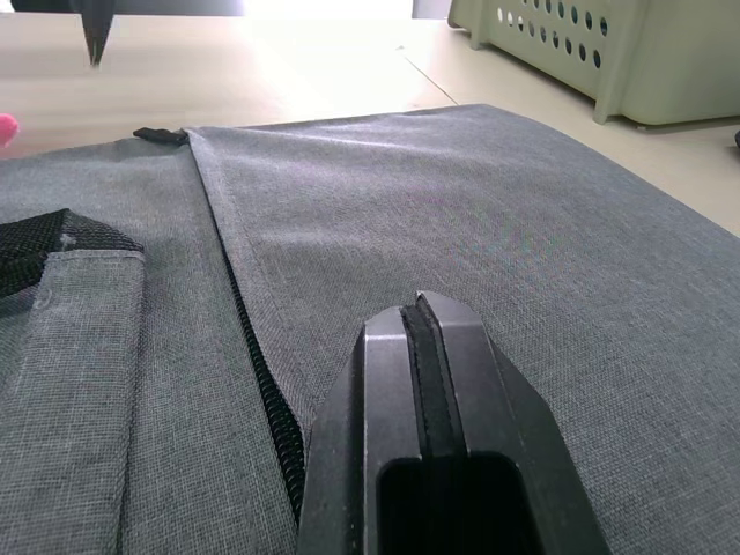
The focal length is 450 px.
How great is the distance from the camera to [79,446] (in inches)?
3.17

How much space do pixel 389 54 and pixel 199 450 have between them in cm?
45.3

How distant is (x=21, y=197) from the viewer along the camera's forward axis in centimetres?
17.6

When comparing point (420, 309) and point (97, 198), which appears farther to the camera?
point (97, 198)

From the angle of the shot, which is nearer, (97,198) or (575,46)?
(97,198)

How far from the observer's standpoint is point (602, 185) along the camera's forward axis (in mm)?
190

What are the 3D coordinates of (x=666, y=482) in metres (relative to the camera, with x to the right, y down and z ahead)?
(0.055, 0.038, 0.082)

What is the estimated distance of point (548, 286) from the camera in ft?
0.412

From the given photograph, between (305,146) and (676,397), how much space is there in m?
0.163

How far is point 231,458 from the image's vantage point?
0.085m

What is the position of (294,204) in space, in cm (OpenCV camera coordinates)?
(-2.6, -2.4, 15.7)

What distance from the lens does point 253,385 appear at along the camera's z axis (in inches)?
3.85

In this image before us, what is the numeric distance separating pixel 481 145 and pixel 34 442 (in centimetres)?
20.1

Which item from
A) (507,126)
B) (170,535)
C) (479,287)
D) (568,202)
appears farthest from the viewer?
(507,126)

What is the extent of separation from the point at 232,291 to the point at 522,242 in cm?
8.9

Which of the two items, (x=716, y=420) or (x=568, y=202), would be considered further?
(x=568, y=202)

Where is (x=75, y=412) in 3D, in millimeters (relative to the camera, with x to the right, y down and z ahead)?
(-56, 27, 86)

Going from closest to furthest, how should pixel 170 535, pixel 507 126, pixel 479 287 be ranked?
pixel 170 535 < pixel 479 287 < pixel 507 126

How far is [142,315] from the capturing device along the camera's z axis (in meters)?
0.117

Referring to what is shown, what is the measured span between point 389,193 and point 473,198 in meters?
0.031

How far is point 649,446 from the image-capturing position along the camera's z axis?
0.088 m

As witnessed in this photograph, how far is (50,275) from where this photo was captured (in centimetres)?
11.6

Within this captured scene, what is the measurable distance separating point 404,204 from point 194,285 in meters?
0.074
